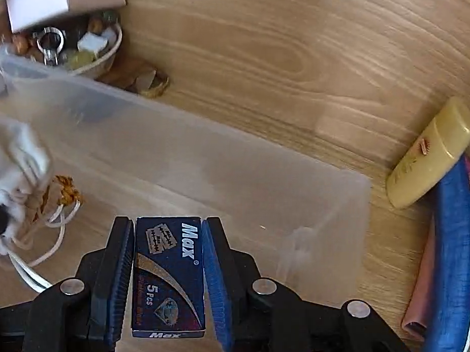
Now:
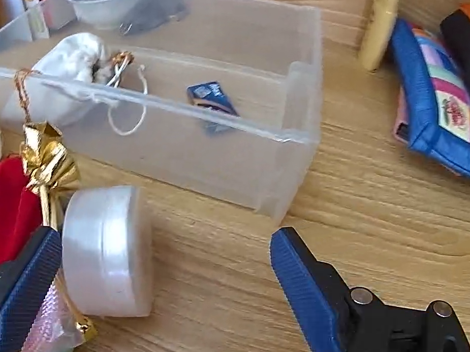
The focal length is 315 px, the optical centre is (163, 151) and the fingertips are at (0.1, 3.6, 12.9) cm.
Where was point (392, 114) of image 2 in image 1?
[408, 287]
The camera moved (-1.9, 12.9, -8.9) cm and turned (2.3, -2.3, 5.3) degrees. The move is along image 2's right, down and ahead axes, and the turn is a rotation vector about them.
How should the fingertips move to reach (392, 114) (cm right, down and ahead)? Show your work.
Same point in image 1: (408, 287)
Lens distortion: too large to triangulate
Estimated depth ≈ 24.6 cm
Right of the camera ≈ 22.3 cm
Down from the camera ≈ -3.6 cm
From the fingertips = (right, down, depth) - fingertips = (22.3, -3.6, 24.6) - (0.1, 3.6, 12.9) = (22.2, -7.2, 11.7) cm
Would the fingertips close on that exact spot? no
